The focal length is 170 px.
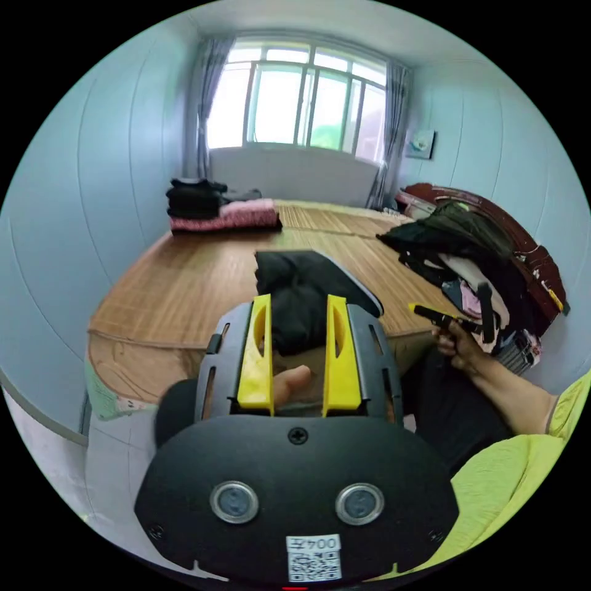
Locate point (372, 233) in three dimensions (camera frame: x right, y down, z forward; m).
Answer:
(0.569, -0.500, 1.174)

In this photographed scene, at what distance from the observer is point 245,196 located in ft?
3.988

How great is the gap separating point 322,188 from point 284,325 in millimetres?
2611

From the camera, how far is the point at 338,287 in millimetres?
476

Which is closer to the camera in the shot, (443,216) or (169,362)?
(169,362)

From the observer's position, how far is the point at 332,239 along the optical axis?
948 millimetres

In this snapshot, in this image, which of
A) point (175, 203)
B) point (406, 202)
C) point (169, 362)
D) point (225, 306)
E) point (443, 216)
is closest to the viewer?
point (169, 362)

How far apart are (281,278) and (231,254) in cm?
34.3

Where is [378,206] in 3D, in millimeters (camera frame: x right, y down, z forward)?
(1344, -1547, 2440)

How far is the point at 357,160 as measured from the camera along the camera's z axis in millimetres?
2053

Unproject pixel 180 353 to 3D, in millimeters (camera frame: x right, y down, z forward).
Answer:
(-272, 124, 339)

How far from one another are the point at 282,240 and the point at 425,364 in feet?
2.670

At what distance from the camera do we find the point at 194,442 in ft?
0.129

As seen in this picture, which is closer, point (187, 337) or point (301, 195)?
point (187, 337)

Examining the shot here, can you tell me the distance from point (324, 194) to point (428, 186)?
1520 millimetres

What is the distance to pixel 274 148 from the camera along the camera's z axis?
1.825 m

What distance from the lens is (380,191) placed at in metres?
2.320

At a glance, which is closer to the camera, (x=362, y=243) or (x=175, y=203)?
(x=175, y=203)

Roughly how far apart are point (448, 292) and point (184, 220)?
1399 mm

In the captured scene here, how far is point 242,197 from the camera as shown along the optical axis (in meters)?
1.197

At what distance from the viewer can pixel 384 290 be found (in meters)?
0.613

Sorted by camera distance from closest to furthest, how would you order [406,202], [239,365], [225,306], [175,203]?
[239,365], [225,306], [175,203], [406,202]

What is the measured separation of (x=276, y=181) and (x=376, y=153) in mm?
1752
